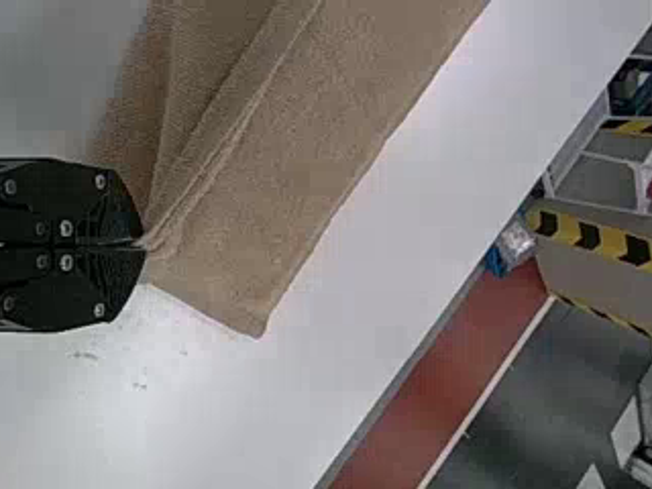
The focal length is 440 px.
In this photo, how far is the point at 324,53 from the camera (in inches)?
11.70

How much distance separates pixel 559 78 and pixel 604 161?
2.041 metres

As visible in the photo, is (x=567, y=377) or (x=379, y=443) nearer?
(x=379, y=443)

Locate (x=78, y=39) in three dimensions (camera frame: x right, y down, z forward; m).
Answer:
(-0.126, -0.104, 0.213)

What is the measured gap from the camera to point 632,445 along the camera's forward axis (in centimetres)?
668.8

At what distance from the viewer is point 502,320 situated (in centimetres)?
261.1

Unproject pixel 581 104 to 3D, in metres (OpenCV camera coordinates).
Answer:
(0.314, -0.172, 0.566)

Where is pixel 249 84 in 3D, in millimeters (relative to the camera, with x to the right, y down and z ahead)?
(-46, -95, 259)

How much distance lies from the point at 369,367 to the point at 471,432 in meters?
2.789

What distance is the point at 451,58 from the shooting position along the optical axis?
15.47 inches

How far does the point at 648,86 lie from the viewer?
232.4 centimetres

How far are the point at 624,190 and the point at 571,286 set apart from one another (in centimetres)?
66.3

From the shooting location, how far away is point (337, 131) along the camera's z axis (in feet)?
1.063

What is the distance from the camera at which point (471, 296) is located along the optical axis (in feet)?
7.487

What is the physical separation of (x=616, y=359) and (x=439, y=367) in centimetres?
319.6

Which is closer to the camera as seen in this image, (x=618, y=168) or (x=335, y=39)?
(x=335, y=39)

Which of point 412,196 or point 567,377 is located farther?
point 567,377

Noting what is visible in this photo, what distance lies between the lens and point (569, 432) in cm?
439.6

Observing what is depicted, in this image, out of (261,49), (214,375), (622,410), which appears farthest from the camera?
(622,410)

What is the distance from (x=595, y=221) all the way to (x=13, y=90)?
2338 mm

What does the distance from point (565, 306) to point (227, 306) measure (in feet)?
10.974

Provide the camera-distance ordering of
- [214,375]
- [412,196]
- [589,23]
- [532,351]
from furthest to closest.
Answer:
[532,351] → [589,23] → [412,196] → [214,375]

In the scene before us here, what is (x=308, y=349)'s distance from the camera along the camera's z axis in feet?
1.316
